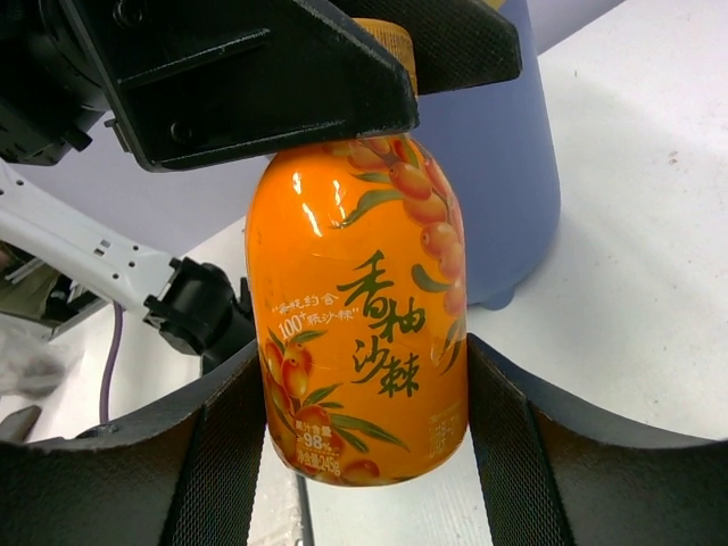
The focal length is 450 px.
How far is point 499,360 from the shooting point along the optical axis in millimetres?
119

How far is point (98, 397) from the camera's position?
664 mm

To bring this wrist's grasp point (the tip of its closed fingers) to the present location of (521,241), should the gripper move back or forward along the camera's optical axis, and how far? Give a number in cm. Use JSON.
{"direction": "forward", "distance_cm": 23.0}

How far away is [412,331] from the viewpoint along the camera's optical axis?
0.110 m

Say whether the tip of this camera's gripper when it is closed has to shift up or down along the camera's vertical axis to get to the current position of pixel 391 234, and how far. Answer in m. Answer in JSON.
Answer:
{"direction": "up", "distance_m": 0.029}

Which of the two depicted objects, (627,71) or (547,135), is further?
(627,71)

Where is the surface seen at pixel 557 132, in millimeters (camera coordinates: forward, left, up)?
(537, -223, 178)

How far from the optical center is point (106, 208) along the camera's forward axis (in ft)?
2.298

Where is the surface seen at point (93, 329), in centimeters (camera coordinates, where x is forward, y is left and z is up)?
(80.2, 50.5, -8.9)

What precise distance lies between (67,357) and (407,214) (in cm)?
88.8

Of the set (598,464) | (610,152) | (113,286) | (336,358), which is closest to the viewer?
(598,464)

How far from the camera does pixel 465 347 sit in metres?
0.129

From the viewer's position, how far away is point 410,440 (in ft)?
0.371

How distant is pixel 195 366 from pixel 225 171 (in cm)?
30.8

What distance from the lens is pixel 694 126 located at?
44.8 cm

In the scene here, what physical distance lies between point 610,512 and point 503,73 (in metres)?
0.123

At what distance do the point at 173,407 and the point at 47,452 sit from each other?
0.039 meters

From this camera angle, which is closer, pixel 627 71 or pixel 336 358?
pixel 336 358

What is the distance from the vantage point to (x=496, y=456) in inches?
4.64

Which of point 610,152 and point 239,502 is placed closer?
point 239,502

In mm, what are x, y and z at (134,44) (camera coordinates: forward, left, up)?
(118, 64, 63)

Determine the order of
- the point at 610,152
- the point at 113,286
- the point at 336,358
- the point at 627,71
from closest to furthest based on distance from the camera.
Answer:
the point at 336,358 < the point at 113,286 < the point at 610,152 < the point at 627,71

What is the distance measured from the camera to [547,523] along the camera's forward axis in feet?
0.277

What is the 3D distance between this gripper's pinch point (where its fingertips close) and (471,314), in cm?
31.3

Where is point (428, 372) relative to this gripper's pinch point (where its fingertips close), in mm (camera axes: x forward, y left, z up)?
(-35, -15, -6)

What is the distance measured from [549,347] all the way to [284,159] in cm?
33.4

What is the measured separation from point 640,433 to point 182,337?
0.456 metres
